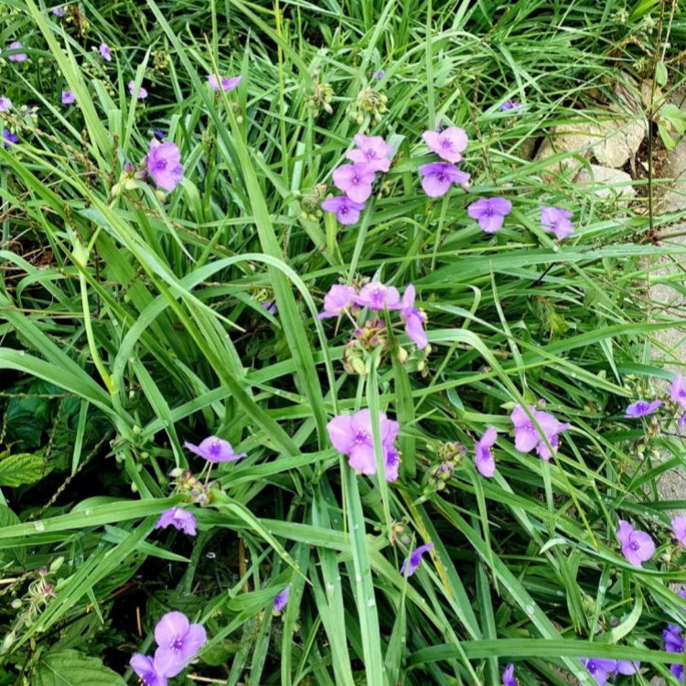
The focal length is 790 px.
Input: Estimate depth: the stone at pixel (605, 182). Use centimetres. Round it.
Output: 116 centimetres
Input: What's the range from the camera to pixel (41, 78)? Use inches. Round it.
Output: 46 inches
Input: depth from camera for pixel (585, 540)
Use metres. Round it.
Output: 0.78 metres
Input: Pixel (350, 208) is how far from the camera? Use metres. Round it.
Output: 0.80 metres
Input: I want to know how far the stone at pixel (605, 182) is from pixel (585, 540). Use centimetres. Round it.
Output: 59 centimetres
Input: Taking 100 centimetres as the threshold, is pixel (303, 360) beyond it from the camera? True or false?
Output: false
